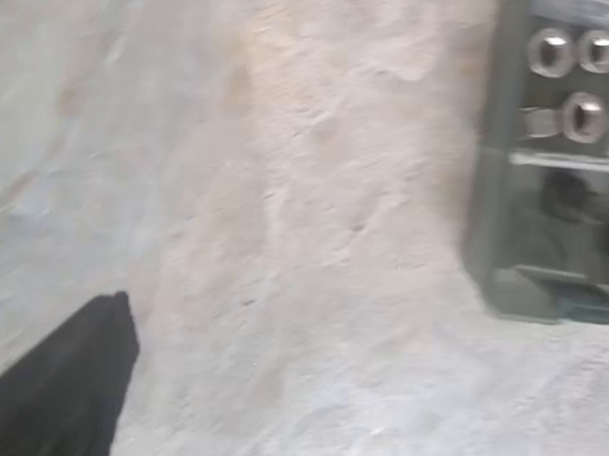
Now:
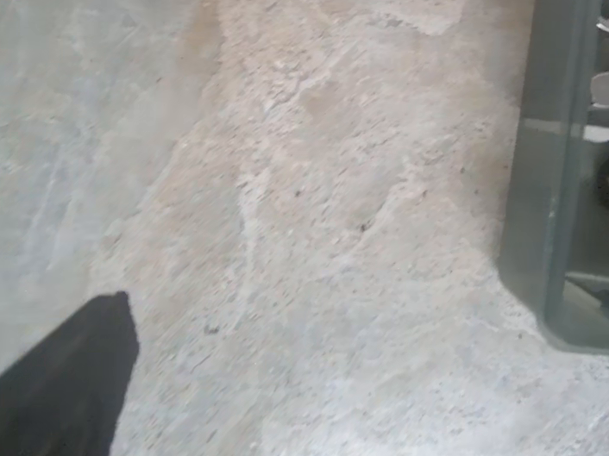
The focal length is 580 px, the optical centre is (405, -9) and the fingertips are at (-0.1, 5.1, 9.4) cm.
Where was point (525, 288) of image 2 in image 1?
[478, 276]
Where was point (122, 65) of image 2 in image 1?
[182, 109]
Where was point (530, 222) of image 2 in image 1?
[482, 225]
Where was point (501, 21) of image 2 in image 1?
[467, 68]
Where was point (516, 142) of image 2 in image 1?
[477, 163]
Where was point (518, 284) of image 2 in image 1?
[475, 272]
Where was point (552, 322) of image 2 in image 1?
[493, 301]
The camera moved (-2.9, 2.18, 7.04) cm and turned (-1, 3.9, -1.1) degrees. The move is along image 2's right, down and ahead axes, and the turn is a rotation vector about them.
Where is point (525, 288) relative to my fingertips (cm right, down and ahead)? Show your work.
Same point in image 1: (478, 276)
Lens distortion: small
With the camera's turn undone = (478, 276) rotated by (1, -3.9, 1.1) degrees = (432, 263)
Parallax in x = 432 - 525 = -93 px
Pixels from centre = 432 - 405 = 27 px
Depth = (focal length * move right - pixels from centre * move ahead) / parallax = (580 * (-2.9) - 27 * 7.04) / (-93) = (-1682 - 190.08) / (-93) = -1872.08 / (-93) = 20.1 cm
Right of the camera ~ 4.2 cm
Down from the camera ~ 9.6 cm
Offset = (right, down, depth) - fingertips = (4.2, 9.6, 20.1) - (-0.1, 5.1, 9.4) = (4.3, 4.5, 10.7) cm
Would closing now pinch that exact spot? no
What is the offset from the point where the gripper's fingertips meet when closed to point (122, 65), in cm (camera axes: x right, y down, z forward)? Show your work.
Same point in image 1: (182, 109)
Lens distortion: small, but non-square pixels can throw off triangulation
Depth ~ 19.7 cm
Right of the camera ~ -9.5 cm
Down from the camera ~ 2.3 cm
Offset = (right, down, depth) - fingertips = (-9.5, 2.3, 19.7) - (-0.1, 5.1, 9.4) = (-9.4, -2.8, 10.3) cm
Would closing now pinch that exact spot? no
